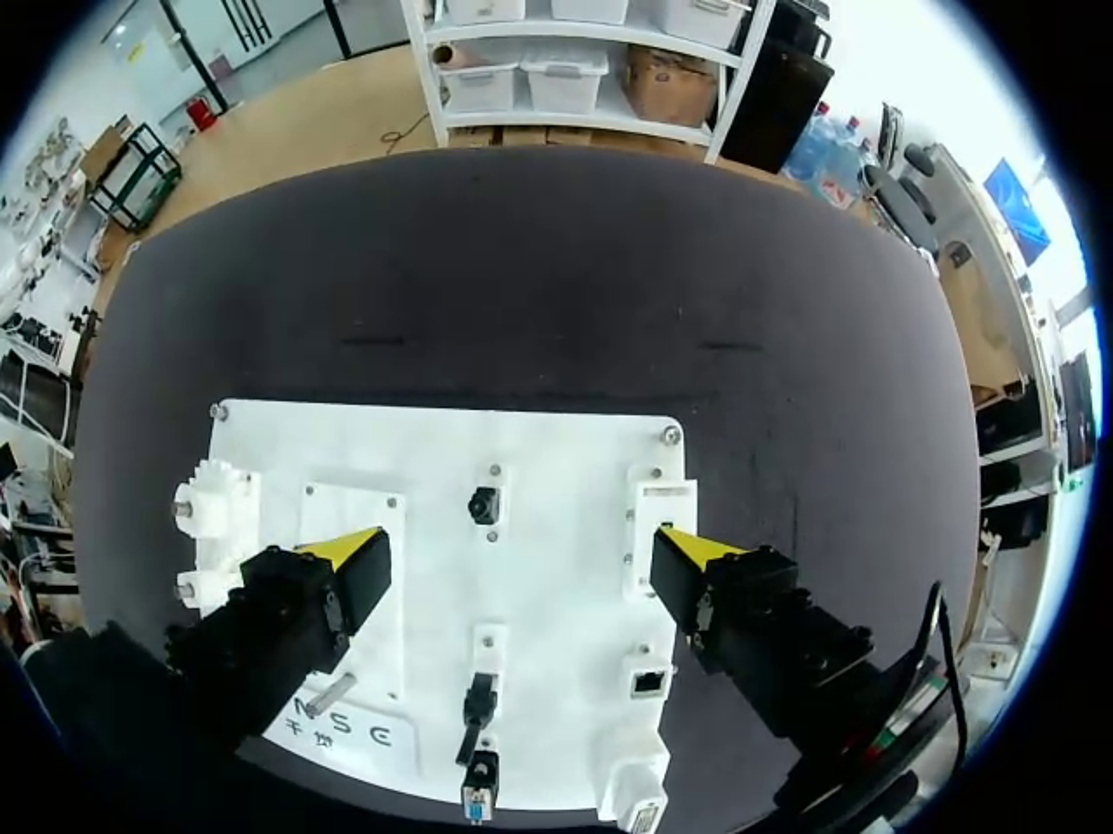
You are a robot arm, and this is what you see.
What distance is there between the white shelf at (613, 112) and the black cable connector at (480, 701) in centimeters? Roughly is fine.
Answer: Roughly 149 cm.
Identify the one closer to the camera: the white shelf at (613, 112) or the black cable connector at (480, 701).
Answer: The black cable connector is the nearer one.
